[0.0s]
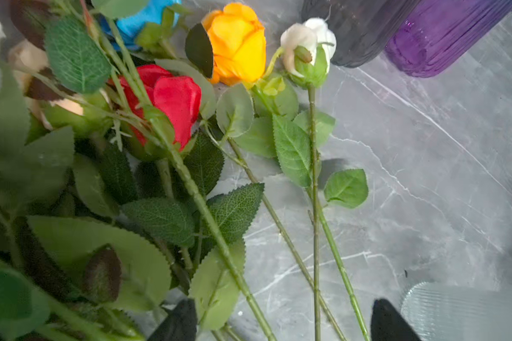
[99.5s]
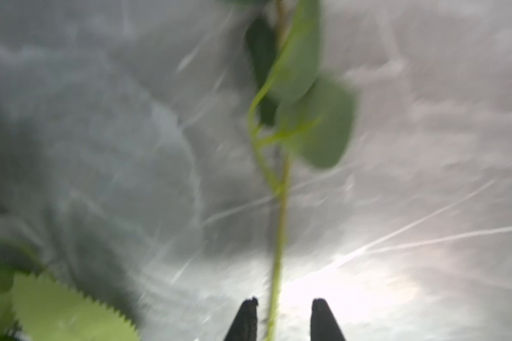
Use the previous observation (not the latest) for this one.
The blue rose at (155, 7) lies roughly 0.19m from the fingertips.
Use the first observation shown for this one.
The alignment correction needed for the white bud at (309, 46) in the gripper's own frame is 0.02m right and 0.06m up.
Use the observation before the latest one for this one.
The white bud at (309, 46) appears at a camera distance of 0.23m.
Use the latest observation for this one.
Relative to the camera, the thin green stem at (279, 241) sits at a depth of 0.13m.
